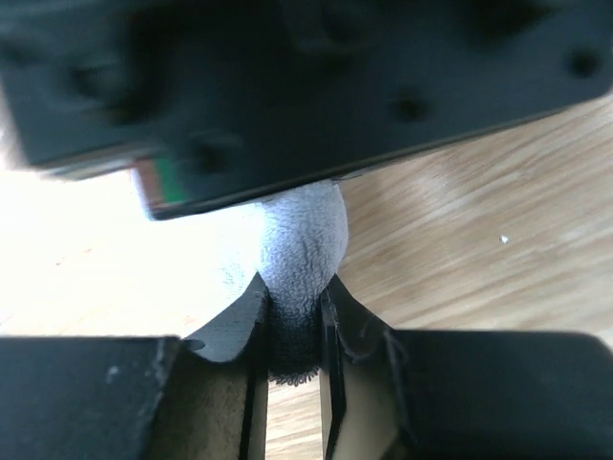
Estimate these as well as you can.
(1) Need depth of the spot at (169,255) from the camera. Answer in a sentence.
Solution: The z-distance from the camera to the spot at (169,255) is 8.1 inches.
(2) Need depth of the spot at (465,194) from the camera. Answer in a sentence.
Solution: The z-distance from the camera to the spot at (465,194) is 5.4 inches.
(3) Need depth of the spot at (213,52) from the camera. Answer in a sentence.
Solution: The z-distance from the camera to the spot at (213,52) is 1.5 inches.
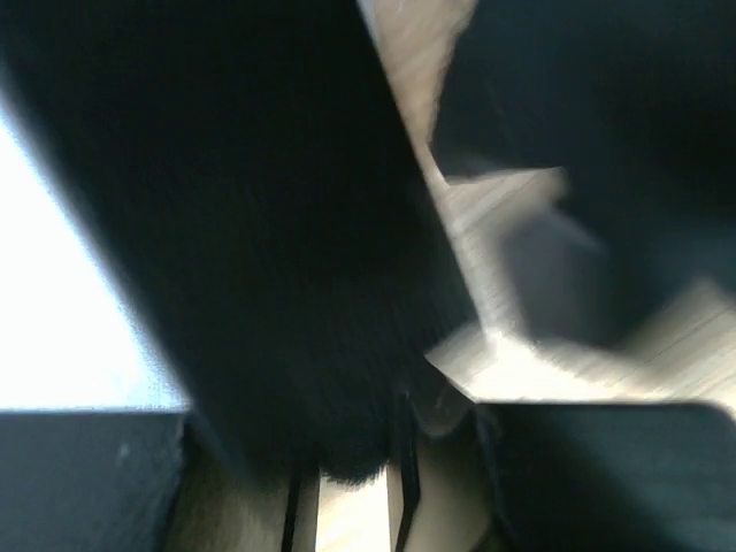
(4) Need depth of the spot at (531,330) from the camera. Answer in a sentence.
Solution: The z-distance from the camera to the spot at (531,330) is 6.3 inches.
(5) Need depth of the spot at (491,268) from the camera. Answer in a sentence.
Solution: The z-distance from the camera to the spot at (491,268) is 6.1 inches.
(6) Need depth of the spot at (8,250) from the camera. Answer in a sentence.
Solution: The z-distance from the camera to the spot at (8,250) is 6.0 inches.
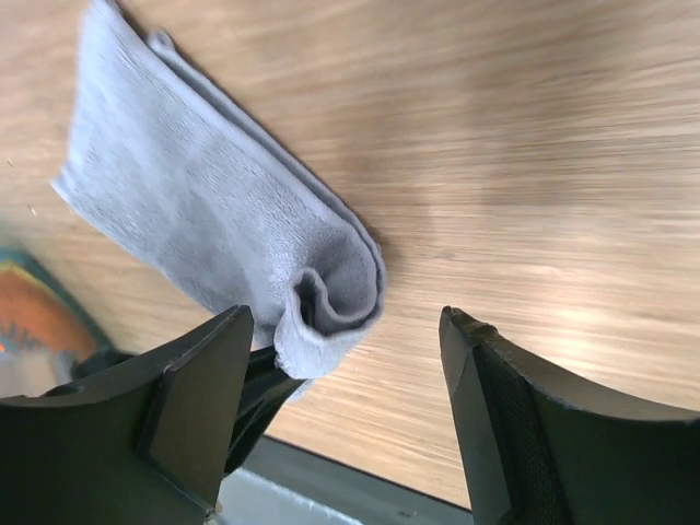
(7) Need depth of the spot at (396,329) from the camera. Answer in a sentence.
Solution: The z-distance from the camera to the spot at (396,329) is 9.5 inches.
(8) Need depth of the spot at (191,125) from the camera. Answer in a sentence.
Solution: The z-distance from the camera to the spot at (191,125) is 8.2 inches.
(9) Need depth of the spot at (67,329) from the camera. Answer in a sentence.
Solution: The z-distance from the camera to the spot at (67,329) is 18.4 inches.
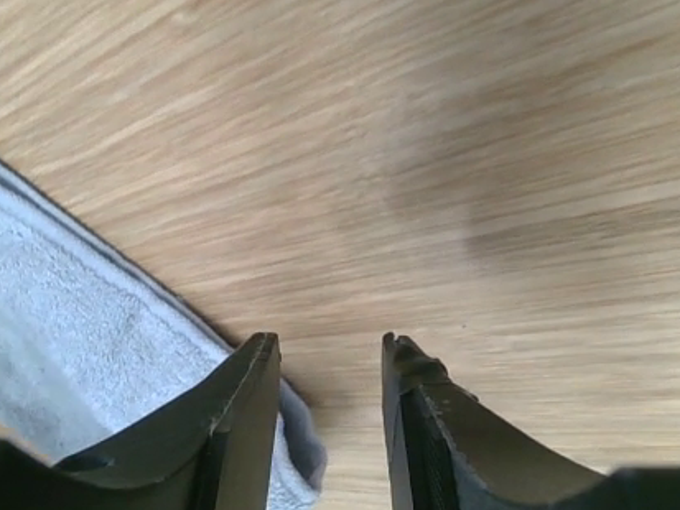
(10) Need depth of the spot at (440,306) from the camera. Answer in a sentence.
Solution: The z-distance from the camera to the spot at (440,306) is 6.8 inches.
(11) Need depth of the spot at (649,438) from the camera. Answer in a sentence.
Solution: The z-distance from the camera to the spot at (649,438) is 6.3 inches.
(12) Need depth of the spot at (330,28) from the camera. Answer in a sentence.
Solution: The z-distance from the camera to the spot at (330,28) is 5.7 inches.
